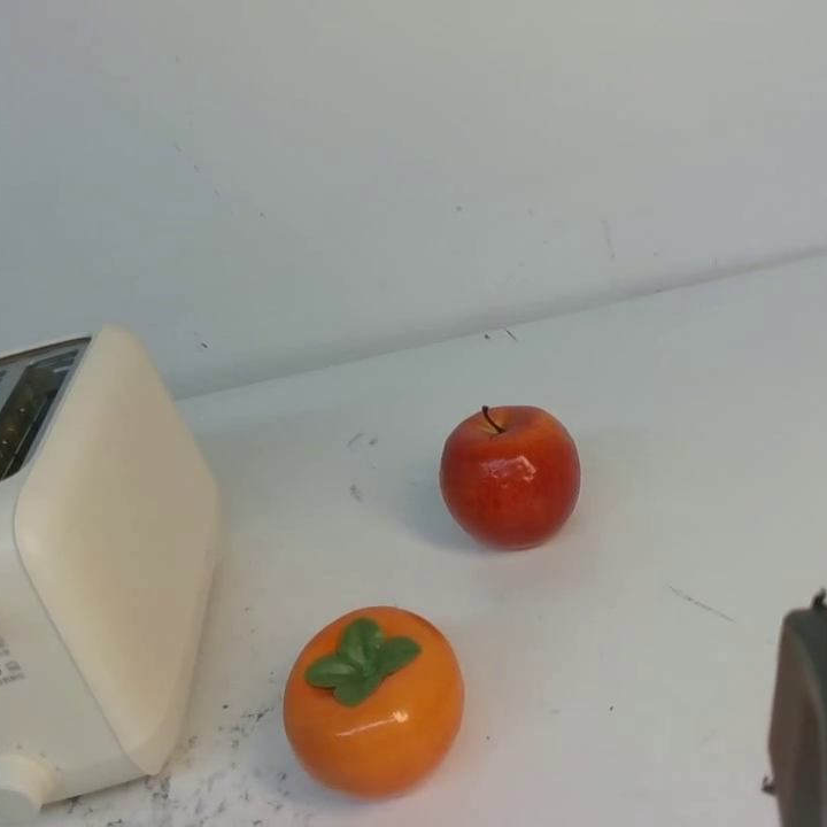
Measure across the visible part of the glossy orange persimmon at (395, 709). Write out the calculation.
Real span ≈ 8.1 cm
Opposite edges: (290, 674), (459, 730)
Apparent span = √((459 − 290)² + (730 − 674)²) = 178 px
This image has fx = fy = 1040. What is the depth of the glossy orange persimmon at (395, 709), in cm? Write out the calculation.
Depth = focal length × real span / apparent span = 1040 × 8.1 / 178 = 47.3 cm
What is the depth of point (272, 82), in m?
0.75
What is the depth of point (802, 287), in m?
0.78
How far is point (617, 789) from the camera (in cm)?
44.3
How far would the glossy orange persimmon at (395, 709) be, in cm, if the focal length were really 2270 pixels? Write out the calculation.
Depth = focal length × real span / apparent span = 2270 × 8.1 / 178 = 103.3 cm
